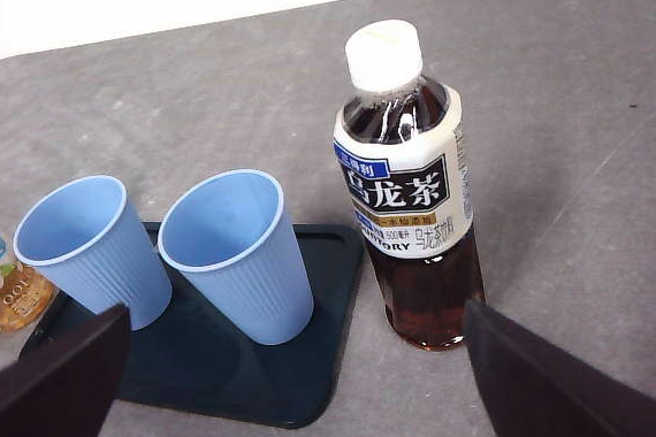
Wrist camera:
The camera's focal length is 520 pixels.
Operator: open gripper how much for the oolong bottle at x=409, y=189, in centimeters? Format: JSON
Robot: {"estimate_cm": 5.6}
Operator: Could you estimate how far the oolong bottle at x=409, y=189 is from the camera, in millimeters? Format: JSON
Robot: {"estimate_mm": 232}
